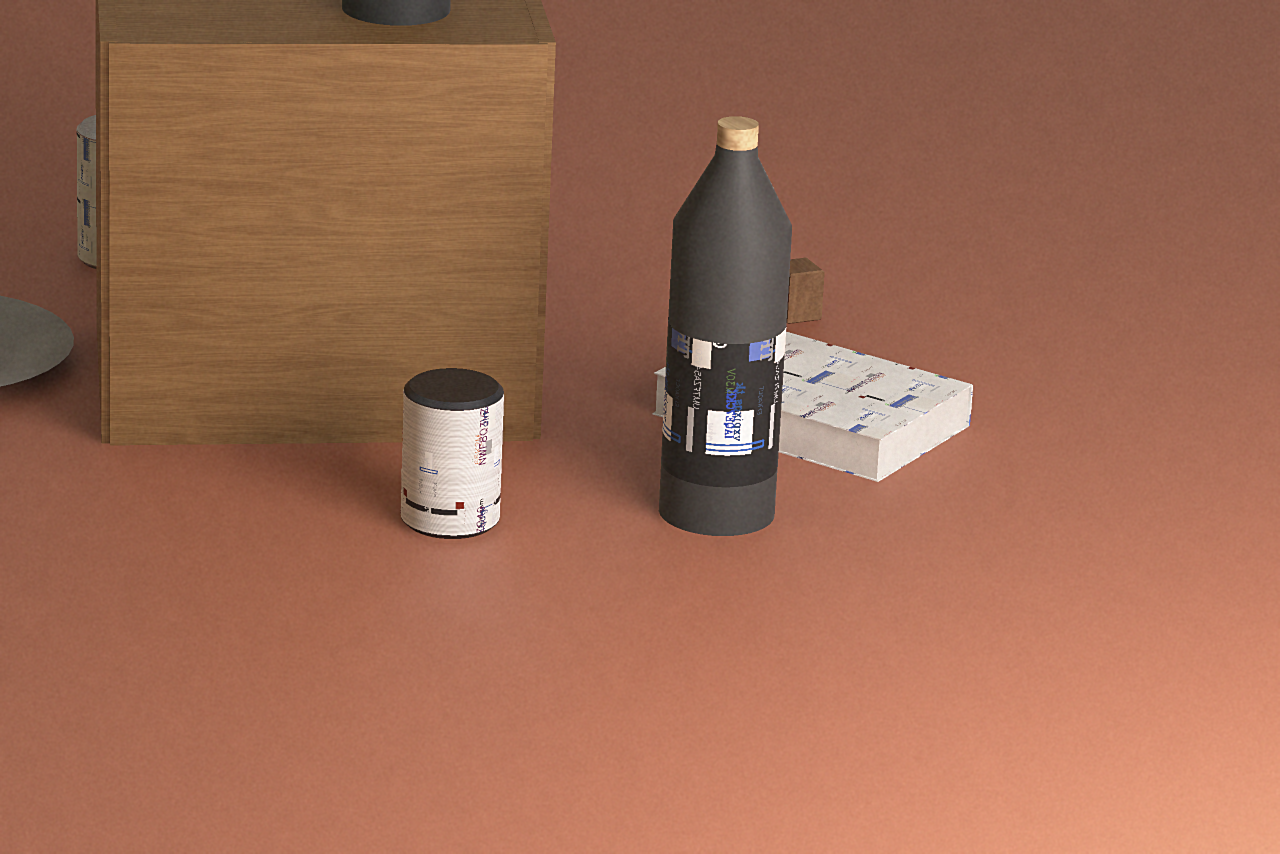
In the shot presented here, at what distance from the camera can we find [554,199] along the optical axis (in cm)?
397.8

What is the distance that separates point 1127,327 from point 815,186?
1.329 feet

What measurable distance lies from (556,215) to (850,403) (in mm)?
546

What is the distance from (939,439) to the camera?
3506 millimetres

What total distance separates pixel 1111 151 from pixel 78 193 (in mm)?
1004

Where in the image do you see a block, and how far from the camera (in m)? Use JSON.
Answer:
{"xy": [804, 291], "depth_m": 3.718}

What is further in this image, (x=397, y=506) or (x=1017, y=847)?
(x=397, y=506)

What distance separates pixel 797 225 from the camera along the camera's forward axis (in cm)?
394.4

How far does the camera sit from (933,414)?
3.486 meters

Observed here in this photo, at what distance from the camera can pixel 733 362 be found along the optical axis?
326.9 centimetres

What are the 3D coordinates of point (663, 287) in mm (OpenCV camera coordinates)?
(20, -119, 3790)

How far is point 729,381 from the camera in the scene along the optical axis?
327.5cm

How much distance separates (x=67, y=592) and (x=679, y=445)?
469mm

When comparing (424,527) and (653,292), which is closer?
(424,527)

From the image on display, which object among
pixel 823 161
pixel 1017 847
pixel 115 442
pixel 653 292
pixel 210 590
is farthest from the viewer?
pixel 823 161

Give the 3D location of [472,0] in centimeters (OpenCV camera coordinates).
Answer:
(-12.9, -33.0, 343.8)

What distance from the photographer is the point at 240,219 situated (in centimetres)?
337.0

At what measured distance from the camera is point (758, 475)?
3316 millimetres
